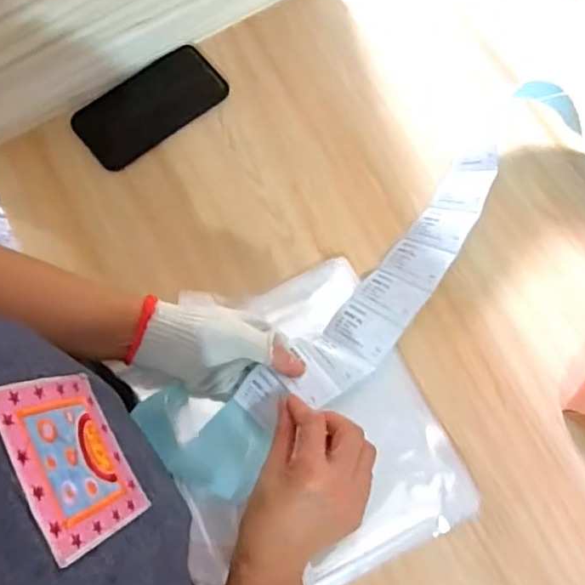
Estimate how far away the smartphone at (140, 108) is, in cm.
61.1
